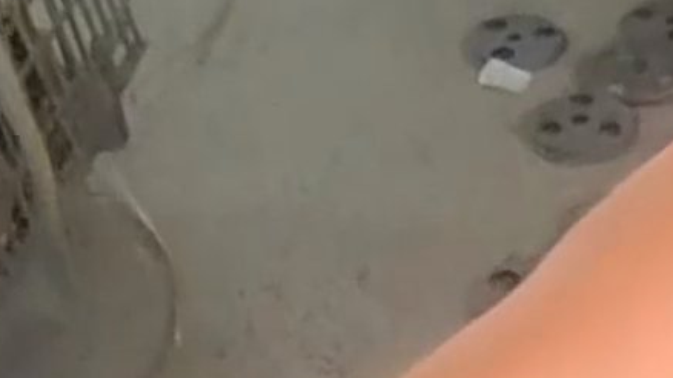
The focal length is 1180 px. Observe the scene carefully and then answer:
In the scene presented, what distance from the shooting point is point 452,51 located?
4.536 ft

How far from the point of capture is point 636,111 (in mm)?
1247

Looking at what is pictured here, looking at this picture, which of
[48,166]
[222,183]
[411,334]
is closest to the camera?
[48,166]

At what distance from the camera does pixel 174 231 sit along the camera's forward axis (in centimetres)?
114.7

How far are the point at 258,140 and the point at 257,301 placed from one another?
0.234 meters

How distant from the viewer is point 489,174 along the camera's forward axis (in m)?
1.196

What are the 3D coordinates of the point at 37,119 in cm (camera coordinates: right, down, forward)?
(-23.6, -5.6, 96.6)

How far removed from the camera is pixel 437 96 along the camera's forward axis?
130.8 centimetres

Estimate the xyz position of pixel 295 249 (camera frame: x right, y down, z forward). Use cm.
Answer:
(-3.8, 5.8, 113.7)

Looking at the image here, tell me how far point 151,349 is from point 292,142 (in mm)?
297

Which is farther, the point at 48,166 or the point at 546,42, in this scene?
the point at 546,42

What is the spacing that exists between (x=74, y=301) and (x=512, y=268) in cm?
40.0

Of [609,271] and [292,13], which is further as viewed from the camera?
[292,13]

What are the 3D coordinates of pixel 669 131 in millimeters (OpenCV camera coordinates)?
(354, -62, 1228)

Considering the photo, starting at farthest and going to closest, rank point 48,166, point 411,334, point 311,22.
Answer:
1. point 311,22
2. point 411,334
3. point 48,166

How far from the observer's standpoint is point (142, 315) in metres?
1.069

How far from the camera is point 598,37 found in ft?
4.493

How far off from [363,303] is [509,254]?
149 mm

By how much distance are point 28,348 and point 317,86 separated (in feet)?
1.427

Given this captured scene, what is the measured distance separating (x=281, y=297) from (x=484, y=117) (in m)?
0.322

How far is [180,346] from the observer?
1.061m

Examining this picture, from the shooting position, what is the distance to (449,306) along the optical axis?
1.095 meters

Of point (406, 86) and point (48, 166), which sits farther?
point (406, 86)
